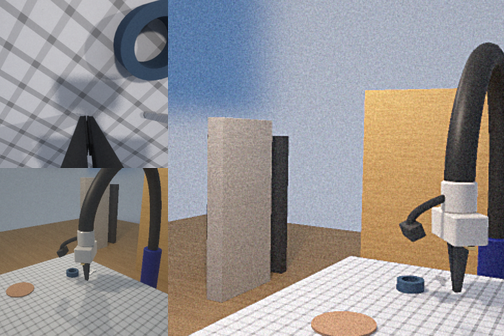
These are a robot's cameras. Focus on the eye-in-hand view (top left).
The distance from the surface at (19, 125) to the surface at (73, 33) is 0.103 meters.
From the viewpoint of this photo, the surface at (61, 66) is 0.109 meters away.
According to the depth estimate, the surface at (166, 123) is 0.139 meters from the camera.
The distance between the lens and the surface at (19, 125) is 0.132 meters.
